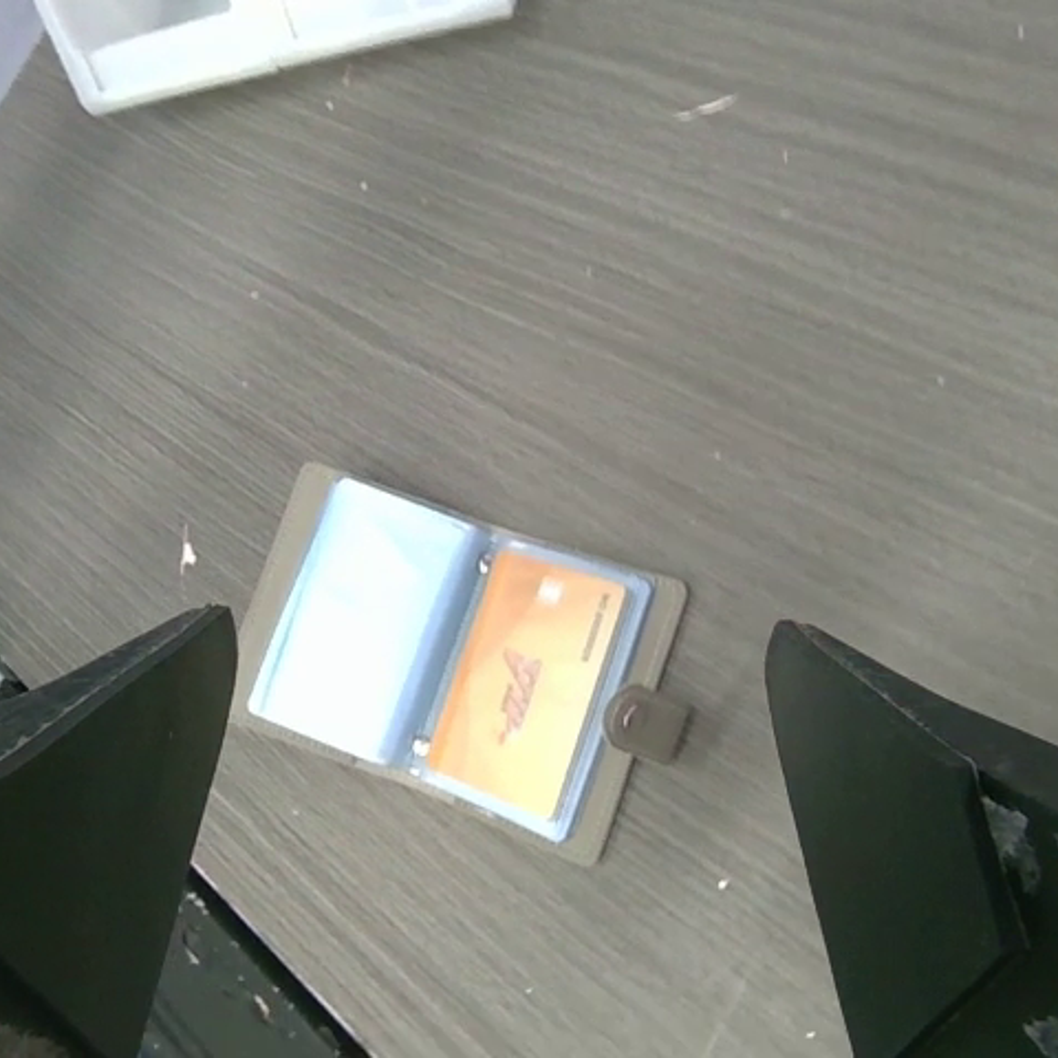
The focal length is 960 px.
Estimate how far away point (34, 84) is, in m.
0.568
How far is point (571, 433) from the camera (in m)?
0.370
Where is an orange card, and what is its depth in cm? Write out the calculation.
Pixel: (527, 671)
Opposite edges: (488, 792), (562, 566)
Size in the image = sqrt((562 - 488)**2 + (792 - 566)**2) = 238 px
Real size ~ 8.5 cm
Distance = focal length * real size / size in the image = 960 * 8.5 / 238 = 34.3 cm
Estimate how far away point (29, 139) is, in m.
0.557
